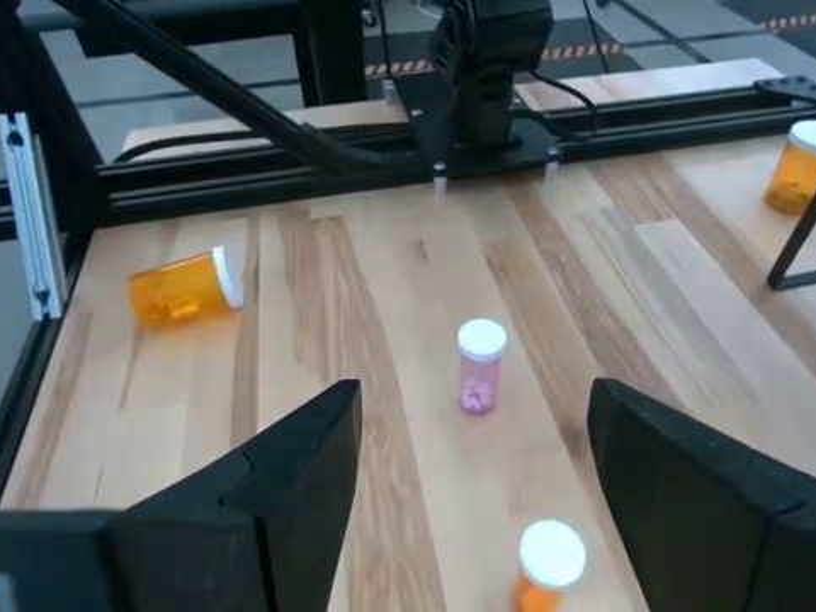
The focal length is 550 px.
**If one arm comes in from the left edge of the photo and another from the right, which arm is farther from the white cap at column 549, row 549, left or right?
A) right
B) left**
B

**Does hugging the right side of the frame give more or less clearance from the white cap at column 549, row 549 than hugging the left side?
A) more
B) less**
B

